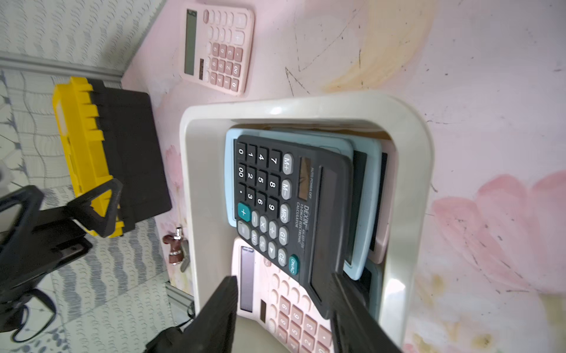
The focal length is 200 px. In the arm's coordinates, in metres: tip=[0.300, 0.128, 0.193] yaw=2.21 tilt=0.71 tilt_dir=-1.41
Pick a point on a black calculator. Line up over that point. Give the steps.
Black calculator: at (275, 196)
Where the gripper would land: (332, 236)
Error right in the image ≈ -0.064 m
Error up in the image ≈ 0.015 m
Image right, in the arm's axes = (cos(yaw), sin(yaw)) = (cos(2.21), sin(2.21)) = (-0.597, 0.803)
Image up, in the arm's axes = (-sin(yaw), cos(yaw)) = (-0.803, -0.597)
Move = error right * image right + error up * image up = -0.064 * (-0.597, 0.803) + 0.015 * (-0.803, -0.597) = (0.026, -0.060) m
New position = tip + move = (0.300, 0.128) + (0.026, -0.060) = (0.326, 0.068) m
Distance to move = sqrt(0.026^2 + (-0.060)^2) = 0.065 m
Lined up already (within 0.02 m)? 0.065 >= 0.02, so no
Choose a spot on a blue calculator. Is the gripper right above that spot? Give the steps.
Blue calculator: at (373, 201)
Where the gripper would land: (332, 236)
Error right in the image ≈ 0.018 m
Error up in the image ≈ 0.020 m
Image right, in the arm's axes = (cos(yaw), sin(yaw)) = (cos(2.21), sin(2.21)) = (-0.597, 0.803)
Image up, in the arm's axes = (-sin(yaw), cos(yaw)) = (-0.803, -0.597)
Move = error right * image right + error up * image up = 0.018 * (-0.597, 0.803) + 0.020 * (-0.803, -0.597) = (-0.027, 0.003) m
New position = tip + move = (0.300, 0.128) + (-0.027, 0.003) = (0.273, 0.131) m
Distance to move = sqrt((-0.027)^2 + 0.003^2) = 0.027 m
Lined up (within 0.02 m)? 0.027 >= 0.02, so no
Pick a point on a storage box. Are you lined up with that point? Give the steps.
Storage box: at (305, 106)
Where the gripper would land: (332, 236)
Error right in the image ≈ -0.009 m
Error up in the image ≈ 0.083 m
Image right, in the arm's axes = (cos(yaw), sin(yaw)) = (cos(2.21), sin(2.21)) = (-0.597, 0.803)
Image up, in the arm's axes = (-sin(yaw), cos(yaw)) = (-0.803, -0.597)
Move = error right * image right + error up * image up = -0.009 * (-0.597, 0.803) + 0.083 * (-0.803, -0.597) = (-0.061, -0.057) m
New position = tip + move = (0.300, 0.128) + (-0.061, -0.057) = (0.239, 0.071) m
Distance to move = sqrt((-0.061)^2 + (-0.057)^2) = 0.083 m
Lined up (within 0.02 m)? 0.083 >= 0.02, so no
